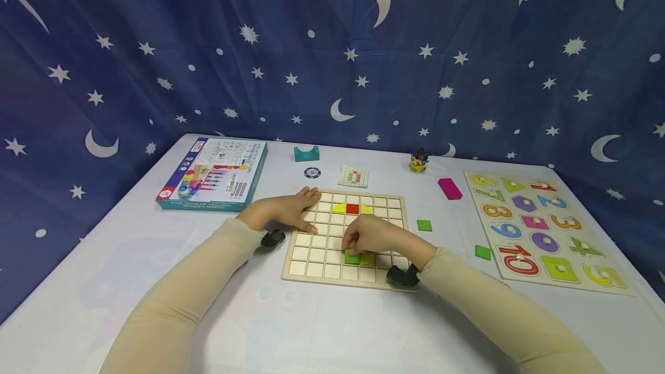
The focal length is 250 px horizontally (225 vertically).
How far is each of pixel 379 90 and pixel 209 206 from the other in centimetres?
44.6

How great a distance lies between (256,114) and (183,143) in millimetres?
216

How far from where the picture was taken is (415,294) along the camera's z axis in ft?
1.31

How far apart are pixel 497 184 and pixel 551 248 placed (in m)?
0.19

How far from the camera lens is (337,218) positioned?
497 mm

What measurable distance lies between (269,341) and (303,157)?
0.42 meters

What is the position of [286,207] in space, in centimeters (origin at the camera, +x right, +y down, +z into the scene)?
(-7.9, 3.9, 42.6)

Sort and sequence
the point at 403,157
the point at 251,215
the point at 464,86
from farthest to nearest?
the point at 403,157, the point at 464,86, the point at 251,215

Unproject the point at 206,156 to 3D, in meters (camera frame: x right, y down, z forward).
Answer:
(-0.284, -0.077, 0.559)

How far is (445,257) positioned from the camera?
12.67 inches

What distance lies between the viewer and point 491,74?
1.673ft

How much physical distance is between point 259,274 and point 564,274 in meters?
0.53

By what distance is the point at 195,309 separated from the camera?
11.92 inches

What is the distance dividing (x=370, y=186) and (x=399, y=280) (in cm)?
25.2

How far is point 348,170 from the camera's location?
23.92 inches

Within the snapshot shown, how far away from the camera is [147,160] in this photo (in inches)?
22.55

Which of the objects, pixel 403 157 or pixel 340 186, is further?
pixel 403 157

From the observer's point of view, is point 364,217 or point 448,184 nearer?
point 364,217

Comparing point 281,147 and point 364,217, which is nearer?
point 364,217

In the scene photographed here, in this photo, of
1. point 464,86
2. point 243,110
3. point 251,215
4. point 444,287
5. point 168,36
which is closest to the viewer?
point 444,287

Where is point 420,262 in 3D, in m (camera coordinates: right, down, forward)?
(0.117, 0.111, 0.332)

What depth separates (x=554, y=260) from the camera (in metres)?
0.46

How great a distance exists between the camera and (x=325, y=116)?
0.60 meters
